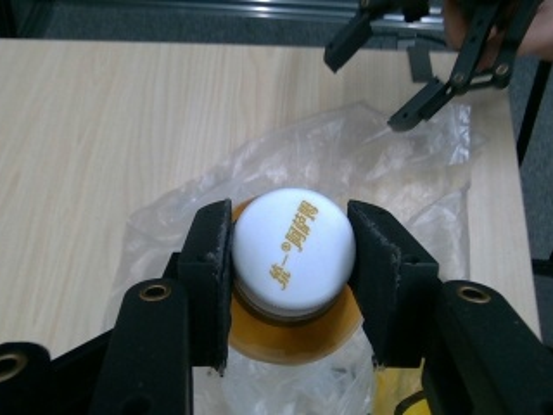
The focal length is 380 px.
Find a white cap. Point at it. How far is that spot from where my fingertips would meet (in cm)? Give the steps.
Where the fingertips would meet: at (289, 232), depth ≈ 11.4 cm
White cap: at (294, 236), depth ≈ 8.8 cm
Forward = object depth − fingertip depth = 8.8 − 11.4 = -2.6 cm
Right of the fingertips ≈ -0.1 cm
Down from the fingertips ≈ -0.1 cm
Distance = √(forward² + right² + down²) = √((-2.6)² + (-0.1)² + (-0.1)²) = 2.6 cm
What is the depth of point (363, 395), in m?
0.283
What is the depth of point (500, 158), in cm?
34.7
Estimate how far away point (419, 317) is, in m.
0.075
